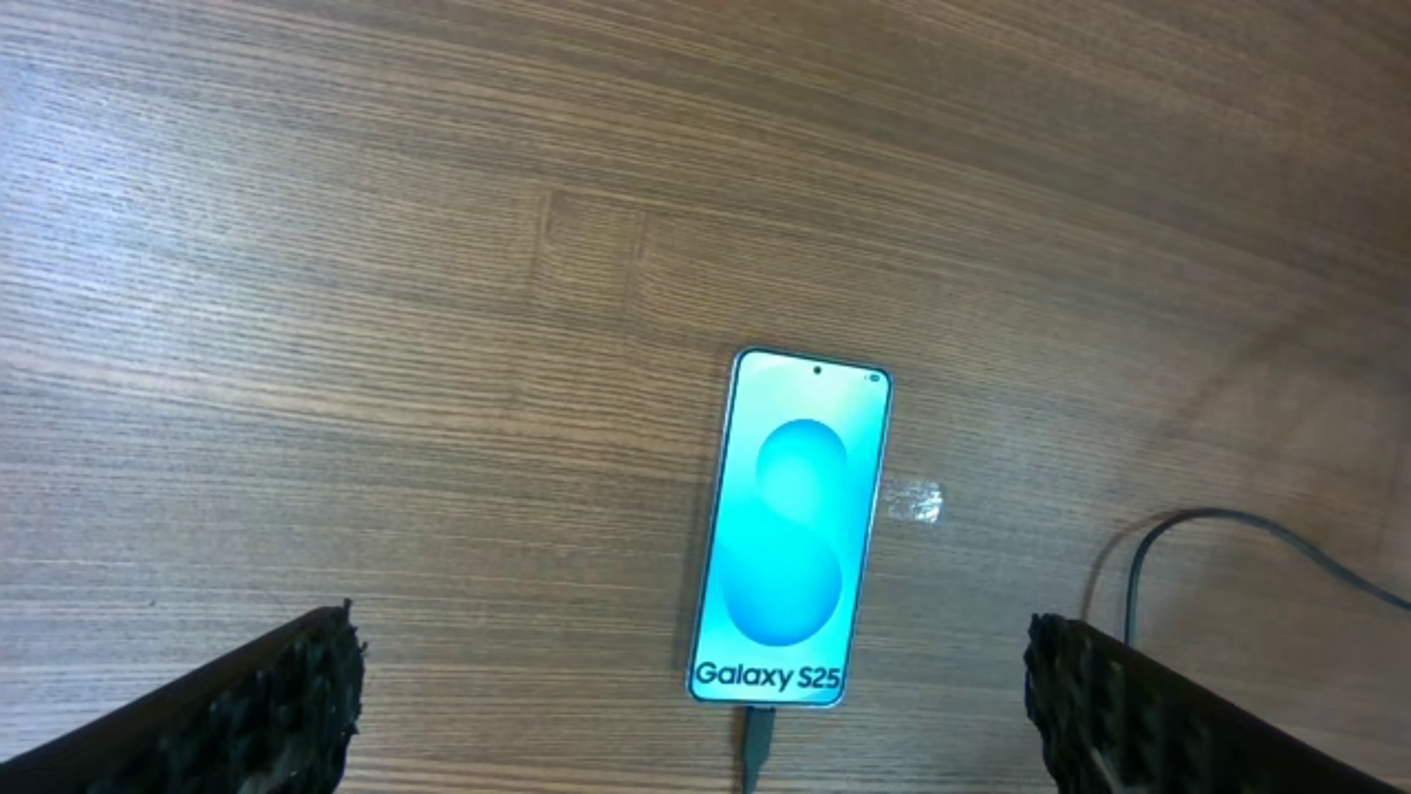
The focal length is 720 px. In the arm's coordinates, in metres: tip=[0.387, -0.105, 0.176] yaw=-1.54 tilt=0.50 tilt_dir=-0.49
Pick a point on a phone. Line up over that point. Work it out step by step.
Phone: at (810, 404)
Going straight down, the gripper lands at: (577, 470)
Error right in the image ~ 0.095 m
Error up in the image ~ 0.025 m
Image right, in the arm's axes = (cos(yaw), sin(yaw)) = (cos(-1.54), sin(-1.54)) = (0.031, -1.000)
Image up, in the arm's axes = (-sin(yaw), cos(yaw)) = (1.000, 0.031)
Move = error right * image right + error up * image up = 0.095 * (0.031, -1.000) + 0.025 * (1.000, 0.031) = (0.028, -0.094) m
Goal = tip + move = (0.387, -0.105) + (0.028, -0.094) = (0.415, -0.199) m
Length of the move = sqrt(0.028**2 + (-0.094)**2) = 0.098 m
Lined up before the move (within 0.02 m)? 0.098 >= 0.02, so no
